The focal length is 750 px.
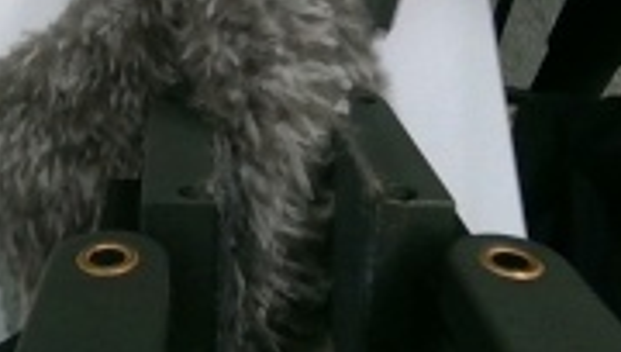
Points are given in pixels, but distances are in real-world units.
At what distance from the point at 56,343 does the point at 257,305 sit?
3.4 centimetres

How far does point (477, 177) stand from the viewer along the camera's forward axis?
0.292 m

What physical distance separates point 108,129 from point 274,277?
3.0 cm

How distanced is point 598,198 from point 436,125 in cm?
12.6

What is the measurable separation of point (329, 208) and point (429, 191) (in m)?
0.014

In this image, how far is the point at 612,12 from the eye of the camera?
52.8 centimetres

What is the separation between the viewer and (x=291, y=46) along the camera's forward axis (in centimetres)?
8.9

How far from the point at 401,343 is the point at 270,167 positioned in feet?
0.077

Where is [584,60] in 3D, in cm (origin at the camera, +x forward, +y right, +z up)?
(57.2, 19.6, 8.6)

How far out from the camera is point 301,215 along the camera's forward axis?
8.9 cm

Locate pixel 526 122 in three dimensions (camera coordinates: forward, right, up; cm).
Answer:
(44.5, 11.9, 3.2)

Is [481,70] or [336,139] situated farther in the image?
[481,70]

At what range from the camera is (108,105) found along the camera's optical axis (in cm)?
9.7

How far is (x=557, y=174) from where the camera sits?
0.404 meters

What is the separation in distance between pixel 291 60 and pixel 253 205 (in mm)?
18

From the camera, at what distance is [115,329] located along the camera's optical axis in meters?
0.061

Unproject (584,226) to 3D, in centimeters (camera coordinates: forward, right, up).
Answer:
(37.5, 12.5, -2.2)

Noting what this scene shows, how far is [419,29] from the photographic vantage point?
318 mm

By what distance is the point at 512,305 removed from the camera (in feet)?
0.228
